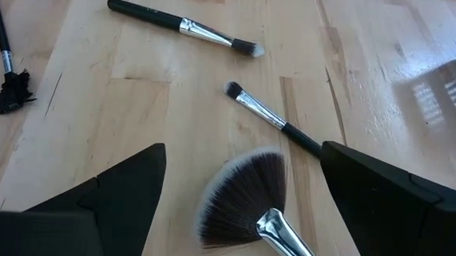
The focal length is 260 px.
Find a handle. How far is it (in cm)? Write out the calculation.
Location: (151, 15)
Edge pixels: (107, 2), (180, 24)
Apparent size = √((180 − 107)² + (24 − 2)²) = 76 px
True size ≈ 6.5 cm
Depth = focal length × true size ÷ apparent size = 260 × 6.5 ÷ 76 = 22.2 cm
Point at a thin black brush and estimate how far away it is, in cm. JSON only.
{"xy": [14, 95], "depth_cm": 16.8}
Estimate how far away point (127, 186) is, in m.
0.072
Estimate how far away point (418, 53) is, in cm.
25.5
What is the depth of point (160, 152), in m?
0.099
